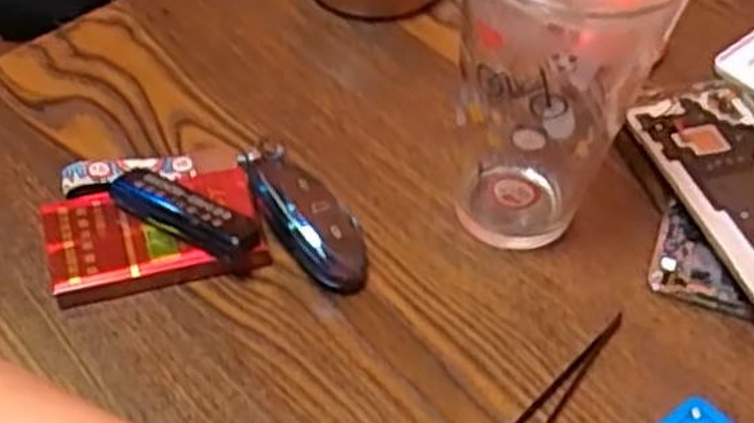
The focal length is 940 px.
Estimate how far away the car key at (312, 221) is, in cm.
45.6
